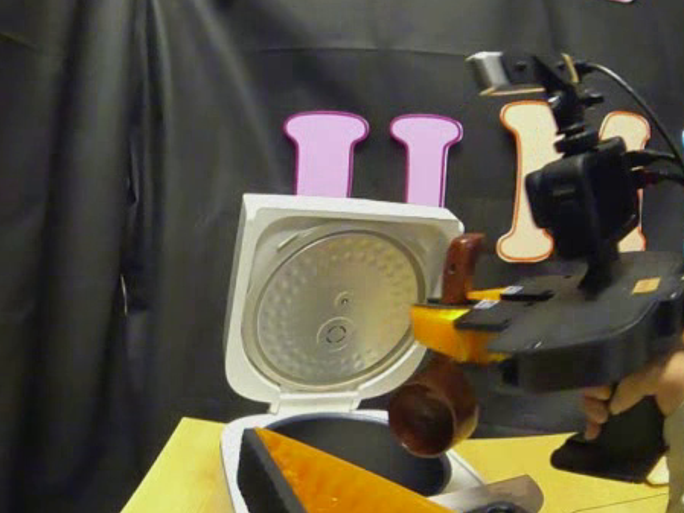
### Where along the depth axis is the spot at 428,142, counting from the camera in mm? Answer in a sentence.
I'd estimate 808 mm.

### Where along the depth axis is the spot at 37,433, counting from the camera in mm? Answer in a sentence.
I'd estimate 620 mm.

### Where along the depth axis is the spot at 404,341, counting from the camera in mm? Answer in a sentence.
I'd estimate 541 mm.

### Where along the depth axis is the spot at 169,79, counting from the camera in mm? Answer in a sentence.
I'd estimate 779 mm.

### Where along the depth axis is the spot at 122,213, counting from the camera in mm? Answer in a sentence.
I'd estimate 741 mm.

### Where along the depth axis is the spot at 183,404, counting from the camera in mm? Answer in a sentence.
I'd estimate 852 mm.

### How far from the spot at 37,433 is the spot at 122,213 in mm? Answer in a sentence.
It's about 446 mm.

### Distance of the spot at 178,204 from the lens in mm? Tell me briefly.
Depth: 810 mm.

